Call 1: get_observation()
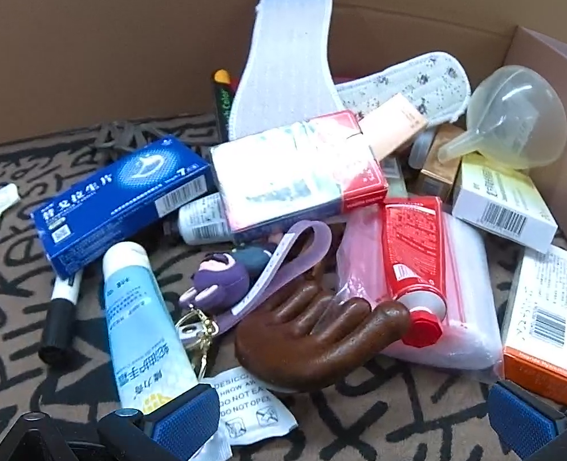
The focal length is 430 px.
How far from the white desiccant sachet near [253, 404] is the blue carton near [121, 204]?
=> It comes to 5.3 in.
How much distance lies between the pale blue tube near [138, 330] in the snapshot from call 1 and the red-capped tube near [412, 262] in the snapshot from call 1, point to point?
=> The distance is about 5.1 in.
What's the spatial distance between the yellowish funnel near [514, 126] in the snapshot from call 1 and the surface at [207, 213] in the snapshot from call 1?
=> Around 9.1 in, point to point.
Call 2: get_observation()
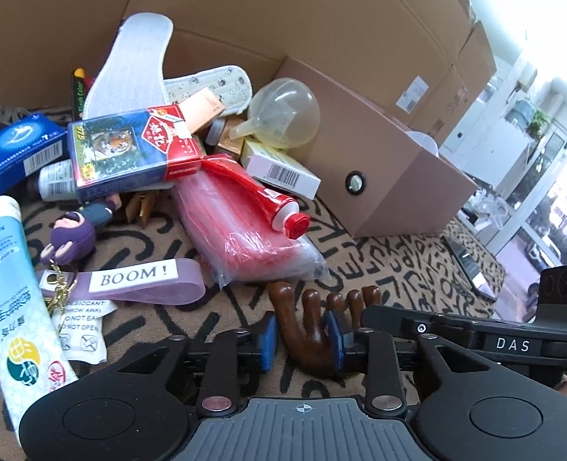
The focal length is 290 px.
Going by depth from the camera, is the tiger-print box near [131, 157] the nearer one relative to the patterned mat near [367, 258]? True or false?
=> True.
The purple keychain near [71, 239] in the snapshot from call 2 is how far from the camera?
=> The depth is 4.9 in.
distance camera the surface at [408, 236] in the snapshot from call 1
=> Somewhere near 8.1 in.
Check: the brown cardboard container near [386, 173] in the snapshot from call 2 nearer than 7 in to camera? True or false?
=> False.
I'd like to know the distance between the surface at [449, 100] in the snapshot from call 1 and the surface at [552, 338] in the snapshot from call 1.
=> It's about 8.3 in.
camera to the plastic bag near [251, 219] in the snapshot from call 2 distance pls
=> That's 6.9 in.
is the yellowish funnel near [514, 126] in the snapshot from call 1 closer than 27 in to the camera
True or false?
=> True.
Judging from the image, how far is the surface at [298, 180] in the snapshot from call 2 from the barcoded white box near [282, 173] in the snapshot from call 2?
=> I'd say 0.6 in.
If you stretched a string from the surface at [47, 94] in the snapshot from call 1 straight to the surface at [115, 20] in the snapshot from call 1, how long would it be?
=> approx 3.9 in
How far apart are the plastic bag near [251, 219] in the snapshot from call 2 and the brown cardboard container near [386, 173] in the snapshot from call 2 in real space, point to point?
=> Around 6.2 in.
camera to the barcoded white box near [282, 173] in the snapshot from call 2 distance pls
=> 9.6 in or so.
